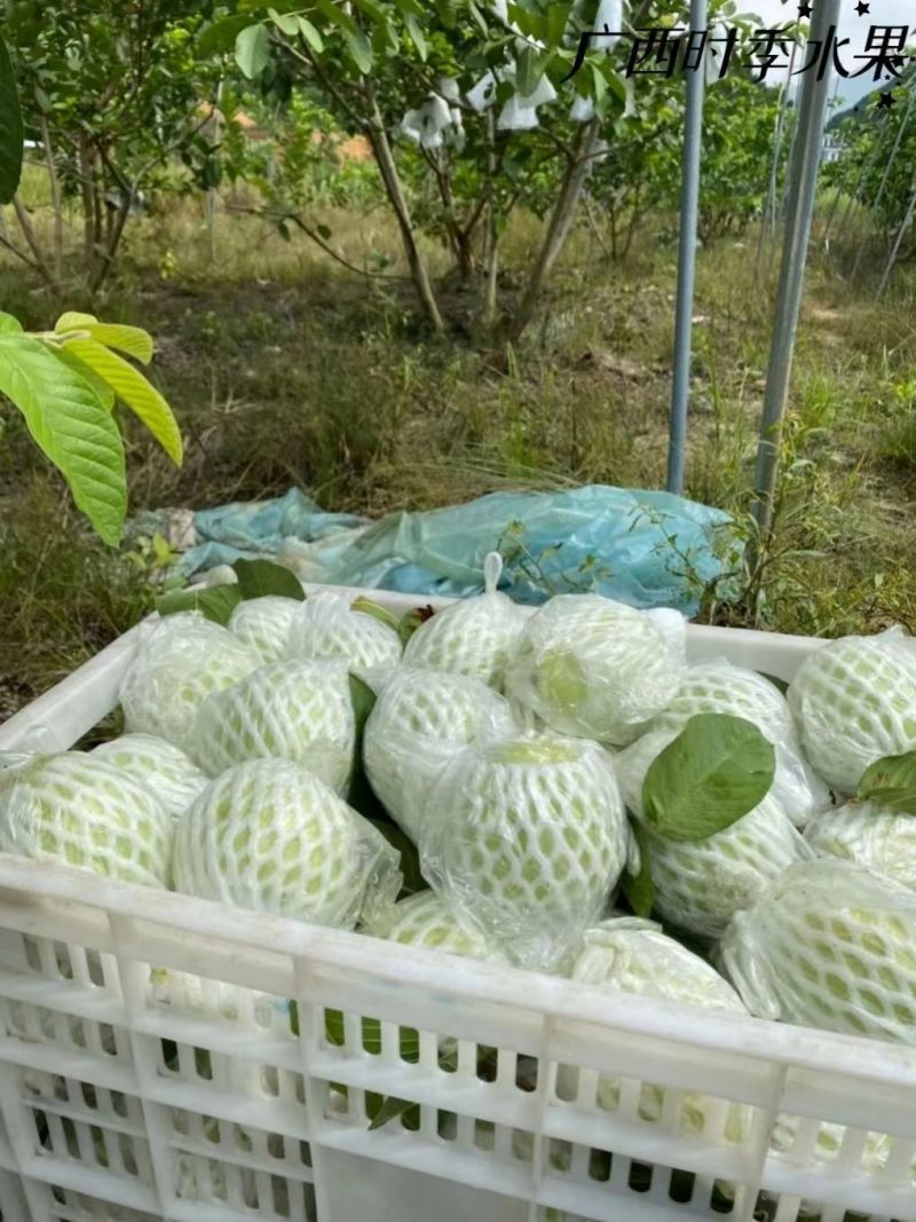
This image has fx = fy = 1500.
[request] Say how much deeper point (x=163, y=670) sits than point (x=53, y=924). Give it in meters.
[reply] 0.22
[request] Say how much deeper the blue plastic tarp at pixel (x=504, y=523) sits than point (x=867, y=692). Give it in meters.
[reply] 0.87
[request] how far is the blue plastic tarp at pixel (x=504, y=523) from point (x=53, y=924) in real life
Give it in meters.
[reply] 1.13
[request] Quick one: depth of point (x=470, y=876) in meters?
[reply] 1.17
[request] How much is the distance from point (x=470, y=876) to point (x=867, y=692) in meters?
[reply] 0.37
